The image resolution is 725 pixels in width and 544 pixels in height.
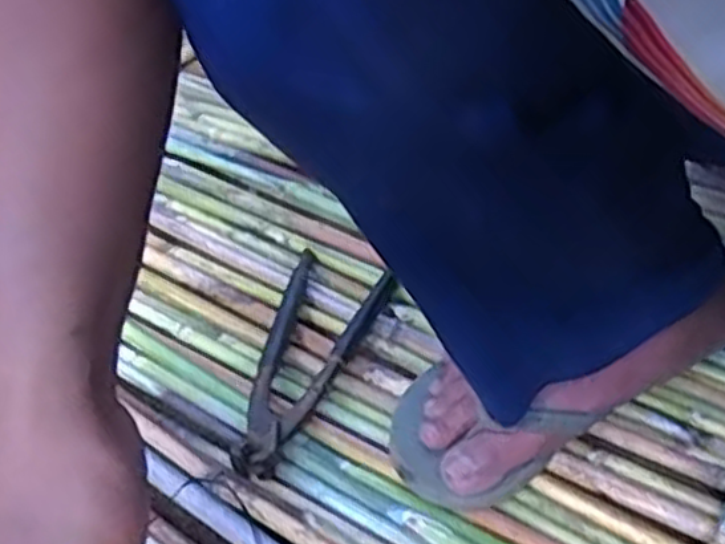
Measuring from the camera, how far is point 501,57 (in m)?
0.33

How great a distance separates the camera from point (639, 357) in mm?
564

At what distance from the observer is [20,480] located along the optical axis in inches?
11.86

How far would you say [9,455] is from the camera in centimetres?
30.4

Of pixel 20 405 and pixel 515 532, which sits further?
pixel 515 532

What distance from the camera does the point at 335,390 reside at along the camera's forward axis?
649 mm

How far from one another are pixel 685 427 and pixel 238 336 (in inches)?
12.96

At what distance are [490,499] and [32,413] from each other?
332 millimetres

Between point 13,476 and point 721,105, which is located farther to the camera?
point 13,476

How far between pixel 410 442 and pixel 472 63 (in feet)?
1.07

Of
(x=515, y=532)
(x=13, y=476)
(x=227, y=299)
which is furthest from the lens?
(x=227, y=299)

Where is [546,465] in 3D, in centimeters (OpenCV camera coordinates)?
(11.9, 12.5, 59.3)

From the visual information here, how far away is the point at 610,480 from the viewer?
0.59 metres

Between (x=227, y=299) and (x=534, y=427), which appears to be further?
(x=227, y=299)

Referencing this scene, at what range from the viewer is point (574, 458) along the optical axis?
0.60m

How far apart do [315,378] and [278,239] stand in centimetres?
16.8

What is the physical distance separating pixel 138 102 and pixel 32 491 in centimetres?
14.3

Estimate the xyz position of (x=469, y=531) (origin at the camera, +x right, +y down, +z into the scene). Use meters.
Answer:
(0.065, 0.157, 0.558)

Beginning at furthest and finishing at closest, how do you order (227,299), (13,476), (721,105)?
(227,299) → (13,476) → (721,105)

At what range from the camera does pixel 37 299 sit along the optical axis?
0.32 metres

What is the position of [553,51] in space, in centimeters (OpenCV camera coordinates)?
(7.0, -8.1, 33.5)

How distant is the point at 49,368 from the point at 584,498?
37.6 centimetres

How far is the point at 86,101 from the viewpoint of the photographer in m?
0.33
